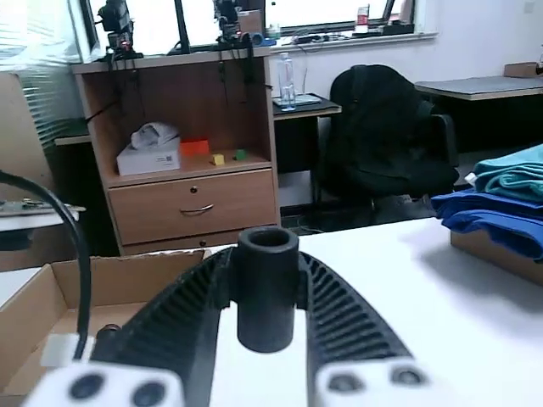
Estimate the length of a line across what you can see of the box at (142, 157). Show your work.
Actual size ≈ 15.3 cm
Endpoints: (117, 160), (178, 153)
Size in the image = √((178 − 117)² + (160 − 153)²) = 61 px
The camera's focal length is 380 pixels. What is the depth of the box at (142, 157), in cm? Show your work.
Depth = focal length × actual size / size in the image = 380 × 15.3 / 61 = 95.3 cm
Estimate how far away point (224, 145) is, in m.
1.184
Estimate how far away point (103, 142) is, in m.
0.940
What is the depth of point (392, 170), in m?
1.305
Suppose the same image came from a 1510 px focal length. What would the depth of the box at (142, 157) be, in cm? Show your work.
Depth = focal length × actual size / size in the image = 1510 × 15.3 / 61 = 378.7 cm
